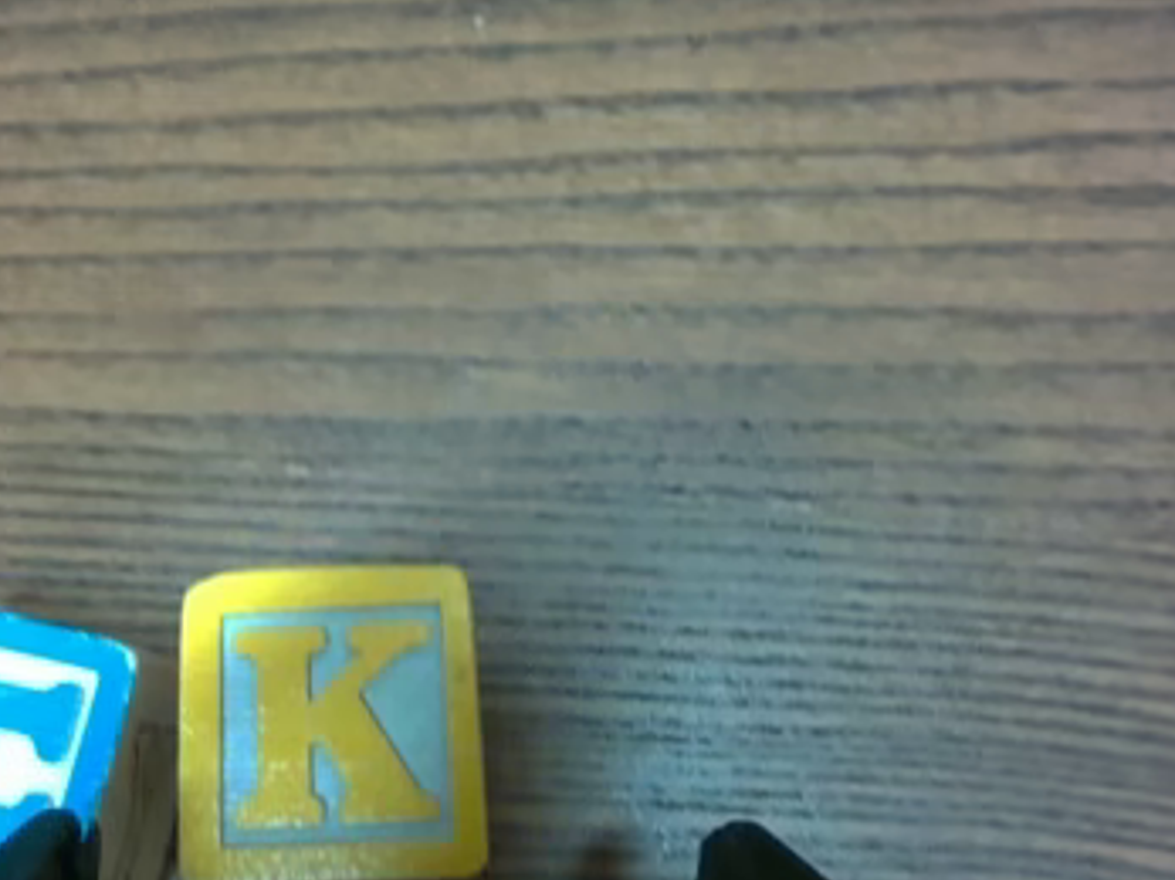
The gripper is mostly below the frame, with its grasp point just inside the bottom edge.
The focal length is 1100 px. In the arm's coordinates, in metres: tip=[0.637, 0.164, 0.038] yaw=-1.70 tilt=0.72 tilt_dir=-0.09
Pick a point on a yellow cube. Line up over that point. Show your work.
Yellow cube: pixel (330, 763)
Spot straight below the gripper: (431, 867)
Offset right in the image: about -0.010 m
Offset up in the image: about 0.010 m
Image right, in the arm's axes = (cos(yaw), sin(yaw)) = (cos(-1.70), sin(-1.70)) = (-0.129, -0.992)
Image up, in the arm's axes = (-sin(yaw), cos(yaw)) = (0.992, -0.129)
Move = offset right * image right + offset up * image up = -0.010 * (-0.129, -0.992) + 0.010 * (0.992, -0.129) = (0.011, 0.009) m
Target = tip + move = (0.637, 0.164) + (0.011, 0.009) = (0.648, 0.173) m
Distance to move = sqrt(0.011^2 + 0.009^2) = 0.014 m
Lined up before moving (within 0.02 m)? 0.014 < 0.02, so yes
